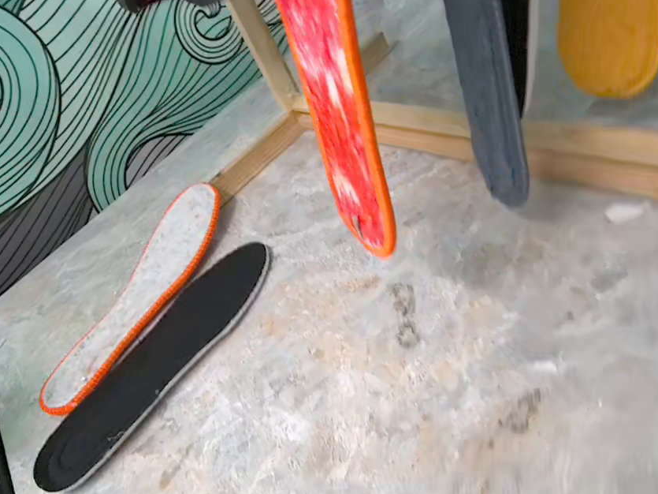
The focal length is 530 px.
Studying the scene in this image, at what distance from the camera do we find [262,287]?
430mm

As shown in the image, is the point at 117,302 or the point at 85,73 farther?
the point at 85,73

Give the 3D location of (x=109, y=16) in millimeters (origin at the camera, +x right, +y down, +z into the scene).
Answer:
(-285, -273, 719)

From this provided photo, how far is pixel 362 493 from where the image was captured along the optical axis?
26.3 centimetres

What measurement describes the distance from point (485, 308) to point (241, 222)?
27.8cm

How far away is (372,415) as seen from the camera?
0.970 ft

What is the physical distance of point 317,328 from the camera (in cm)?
36.7

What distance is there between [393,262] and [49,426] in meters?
0.305

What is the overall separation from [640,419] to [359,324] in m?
0.168

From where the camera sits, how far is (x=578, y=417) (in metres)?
0.248

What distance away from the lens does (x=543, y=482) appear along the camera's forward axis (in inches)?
9.14

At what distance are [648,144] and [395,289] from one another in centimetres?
16.2

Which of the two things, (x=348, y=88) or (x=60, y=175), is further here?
(x=60, y=175)

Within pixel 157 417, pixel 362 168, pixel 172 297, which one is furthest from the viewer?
pixel 172 297

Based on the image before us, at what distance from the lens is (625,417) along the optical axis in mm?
240

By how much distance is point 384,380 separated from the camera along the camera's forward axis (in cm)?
31.0

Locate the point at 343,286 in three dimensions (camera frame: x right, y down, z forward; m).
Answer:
(0.011, 0.029, 0.389)

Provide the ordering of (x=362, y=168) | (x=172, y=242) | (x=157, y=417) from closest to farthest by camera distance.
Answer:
(x=362, y=168)
(x=157, y=417)
(x=172, y=242)

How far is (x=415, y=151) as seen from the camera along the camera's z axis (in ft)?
1.560

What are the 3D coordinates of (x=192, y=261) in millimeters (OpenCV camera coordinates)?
(-126, 15, 491)

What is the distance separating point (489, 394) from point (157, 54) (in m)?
0.665

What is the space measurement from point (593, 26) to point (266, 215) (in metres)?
0.300

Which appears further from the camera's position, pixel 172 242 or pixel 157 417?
pixel 172 242
